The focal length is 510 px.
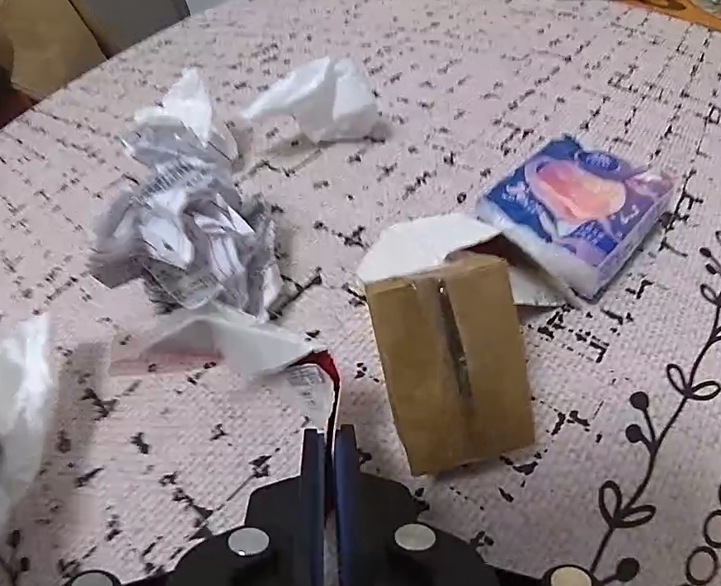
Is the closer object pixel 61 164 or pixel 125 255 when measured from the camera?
pixel 125 255

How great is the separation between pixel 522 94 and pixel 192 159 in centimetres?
19.8

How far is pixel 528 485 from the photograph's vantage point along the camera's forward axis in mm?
126

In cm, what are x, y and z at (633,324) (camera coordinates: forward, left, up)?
(15.6, -9.4, -1.0)

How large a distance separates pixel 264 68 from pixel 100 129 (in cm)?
13.7

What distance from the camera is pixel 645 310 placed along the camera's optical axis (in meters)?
0.16

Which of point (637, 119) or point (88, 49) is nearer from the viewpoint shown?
point (637, 119)

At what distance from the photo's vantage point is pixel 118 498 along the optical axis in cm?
13.6

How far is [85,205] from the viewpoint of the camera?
0.26 m

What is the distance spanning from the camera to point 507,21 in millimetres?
368

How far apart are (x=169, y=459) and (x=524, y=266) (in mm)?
129

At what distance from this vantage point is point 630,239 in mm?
160

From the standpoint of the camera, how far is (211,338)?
0.446 feet

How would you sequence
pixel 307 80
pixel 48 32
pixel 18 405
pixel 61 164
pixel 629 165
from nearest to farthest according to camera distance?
pixel 18 405 → pixel 629 165 → pixel 307 80 → pixel 61 164 → pixel 48 32

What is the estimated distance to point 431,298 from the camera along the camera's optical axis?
115mm

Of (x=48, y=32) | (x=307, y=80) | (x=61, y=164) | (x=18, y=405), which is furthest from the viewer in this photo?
(x=48, y=32)

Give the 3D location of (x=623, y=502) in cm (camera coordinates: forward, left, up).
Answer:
(11.7, -7.3, -5.6)

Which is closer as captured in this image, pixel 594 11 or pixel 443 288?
pixel 443 288

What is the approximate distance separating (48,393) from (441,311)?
5.14 inches

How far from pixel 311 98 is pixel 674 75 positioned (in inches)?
9.97

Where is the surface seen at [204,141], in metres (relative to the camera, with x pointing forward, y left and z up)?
(0.192, 0.062, 0.062)

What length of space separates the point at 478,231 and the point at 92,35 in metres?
0.82

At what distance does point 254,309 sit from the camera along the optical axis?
0.564 feet
